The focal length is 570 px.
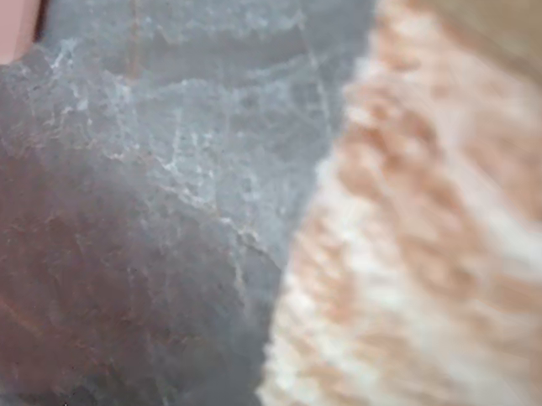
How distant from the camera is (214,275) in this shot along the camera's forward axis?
12.0 centimetres

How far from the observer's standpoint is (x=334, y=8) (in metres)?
0.08

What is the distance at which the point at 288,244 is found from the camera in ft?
0.33

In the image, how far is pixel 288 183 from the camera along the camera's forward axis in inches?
3.85

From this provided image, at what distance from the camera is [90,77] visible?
0.14 m

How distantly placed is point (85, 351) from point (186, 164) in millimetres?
86

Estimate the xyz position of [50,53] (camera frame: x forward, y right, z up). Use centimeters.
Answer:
(15.7, -5.9, 3.8)

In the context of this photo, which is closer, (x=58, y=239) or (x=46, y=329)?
(x=58, y=239)

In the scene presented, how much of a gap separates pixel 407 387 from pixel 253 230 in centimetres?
4.2

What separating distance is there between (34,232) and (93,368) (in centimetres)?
4.7

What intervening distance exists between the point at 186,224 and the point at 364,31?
0.06m

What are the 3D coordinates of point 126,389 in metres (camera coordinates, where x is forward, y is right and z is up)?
(0.161, -0.040, -0.049)

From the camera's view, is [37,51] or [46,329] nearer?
[37,51]

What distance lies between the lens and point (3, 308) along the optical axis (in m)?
0.23

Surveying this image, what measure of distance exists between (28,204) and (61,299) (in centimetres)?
3.1

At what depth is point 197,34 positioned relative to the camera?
4.28 inches

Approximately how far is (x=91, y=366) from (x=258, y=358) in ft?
0.28

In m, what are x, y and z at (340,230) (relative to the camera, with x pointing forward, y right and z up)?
(0.085, 0.011, -0.004)

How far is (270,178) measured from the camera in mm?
101

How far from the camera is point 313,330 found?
0.09 metres
